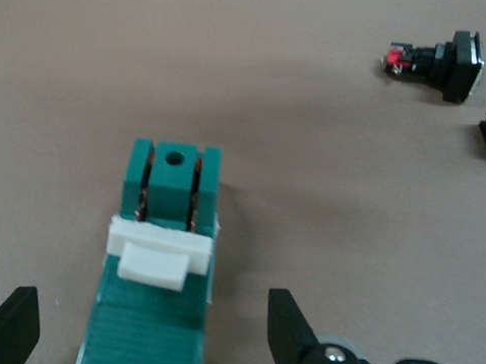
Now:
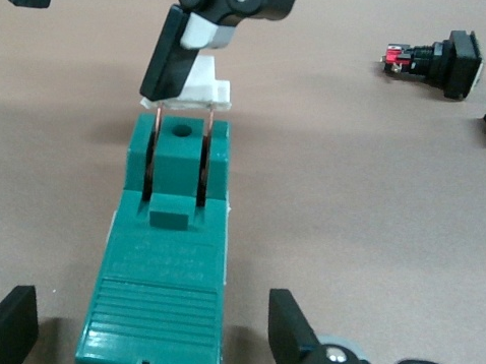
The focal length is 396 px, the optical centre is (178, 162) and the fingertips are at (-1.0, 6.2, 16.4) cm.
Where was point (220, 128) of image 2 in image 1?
[211, 157]
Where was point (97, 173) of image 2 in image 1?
[97, 183]
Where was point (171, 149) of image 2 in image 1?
[164, 179]
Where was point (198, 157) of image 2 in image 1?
[189, 186]
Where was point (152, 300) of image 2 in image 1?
[141, 325]
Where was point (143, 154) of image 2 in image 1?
[138, 182]
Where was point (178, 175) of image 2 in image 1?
[170, 202]
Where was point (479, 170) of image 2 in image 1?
[466, 182]
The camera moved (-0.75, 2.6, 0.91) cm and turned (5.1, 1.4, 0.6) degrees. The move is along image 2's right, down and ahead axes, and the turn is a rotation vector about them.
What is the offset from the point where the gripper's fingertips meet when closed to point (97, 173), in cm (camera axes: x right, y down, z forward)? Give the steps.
In image 1: (97, 183)
Lens distortion: small
Corrected for the turn = (97, 183) rotated by (-5.1, -1.4, -0.6) degrees = (87, 220)
Parallax in y = 220 − 173 = 47 px
Pixels from centre = 220 − 162 = 58 px
Depth = (focal length × move down − pixels from centre × move ahead) / parallax = (396 × 2.6 − 58 × 0.91) / 47 = (1029.6 − 52.78) / 47 = 976.82 / 47 = 20.8 cm
Right of the camera = (x − centre x) × depth / focal length = (97 − 178) × 20.8 / 396 = -4.3 cm
Down from the camera = (y − centre y) × depth / focal length = (173 − 162) × 20.8 / 396 = 0.6 cm
Offset = (right, down, depth) − fingertips = (-4.3, 0.6, 20.8) − (-1.0, 6.2, 16.4) = (-3.3, -5.6, 4.4) cm
Between the fingers? no
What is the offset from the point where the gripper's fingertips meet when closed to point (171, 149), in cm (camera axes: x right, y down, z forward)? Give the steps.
In image 1: (164, 179)
Lens distortion: small
Corrected for the turn = (164, 179) rotated by (-5.1, -1.4, -0.6) degrees = (155, 215)
Parallax in y = 215 − 149 = 66 px
Pixels from centre = 215 − 162 = 53 px
Depth = (focal length × move down − pixels from centre × move ahead) / parallax = (396 × 2.6 − 53 × 0.91) / 66 = (1029.6 − 48.23) / 66 = 981.37 / 66 = 14.9 cm
Right of the camera = (x − centre x) × depth / focal length = (171 − 178) × 14.9 / 396 = -0.3 cm
Down from the camera = (y − centre y) × depth / focal length = (149 − 162) × 14.9 / 396 = -0.5 cm
Offset = (right, down, depth) − fingertips = (-0.3, -0.5, 14.9) − (-1.0, 6.2, 16.4) = (0.7, -6.7, -1.5) cm
Between the fingers? no
